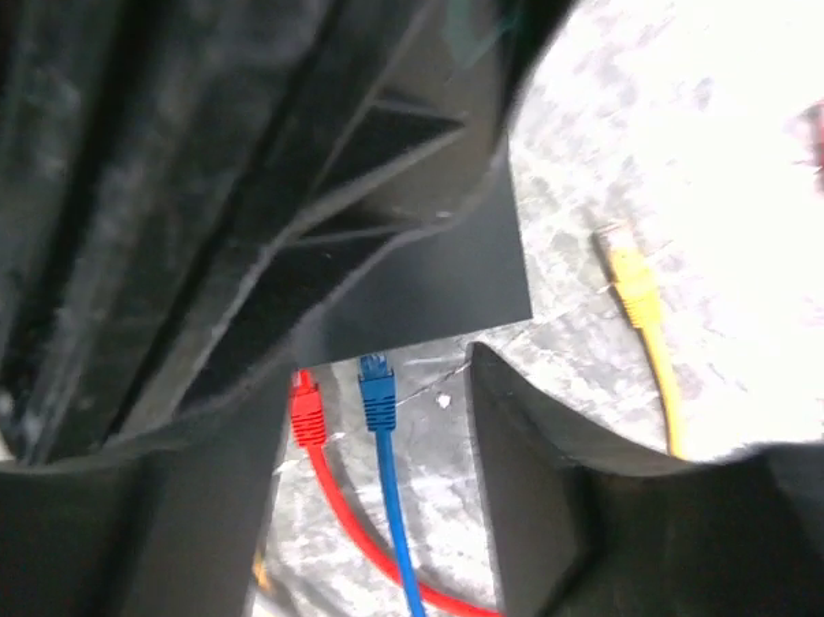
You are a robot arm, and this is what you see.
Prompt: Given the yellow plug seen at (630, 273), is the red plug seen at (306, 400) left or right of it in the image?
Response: Left.

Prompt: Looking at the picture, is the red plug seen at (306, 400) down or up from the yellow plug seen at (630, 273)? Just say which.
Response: Down.

